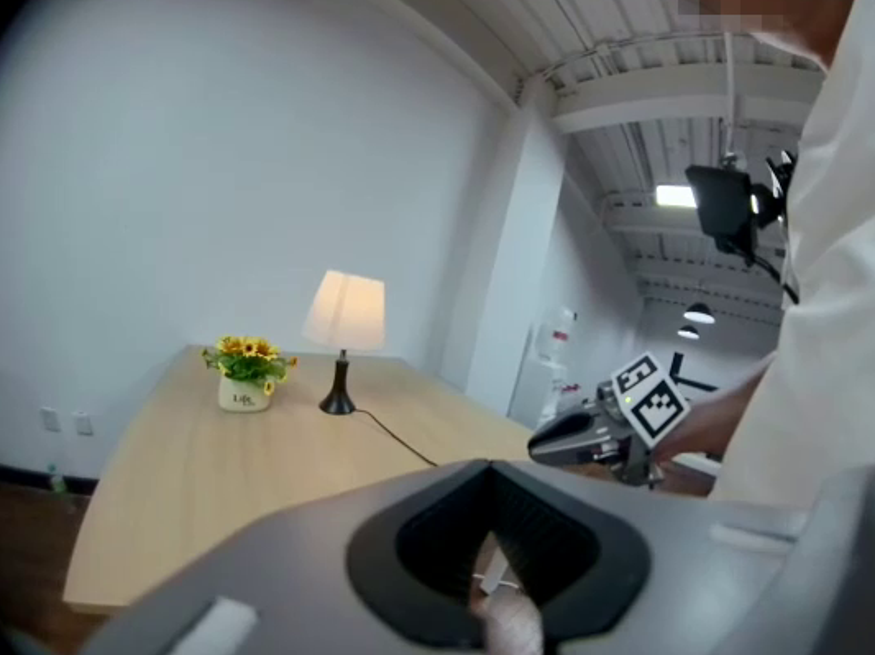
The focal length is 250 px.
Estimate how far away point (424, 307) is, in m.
1.34
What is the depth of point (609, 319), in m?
3.79
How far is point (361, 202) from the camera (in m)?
0.96
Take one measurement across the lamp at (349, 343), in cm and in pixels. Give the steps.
Actual size ≈ 14.5 cm
Endpoints: (316, 342), (380, 344)
Size in pixels = √((380 − 316)² + (344 − 342)²) = 64 px
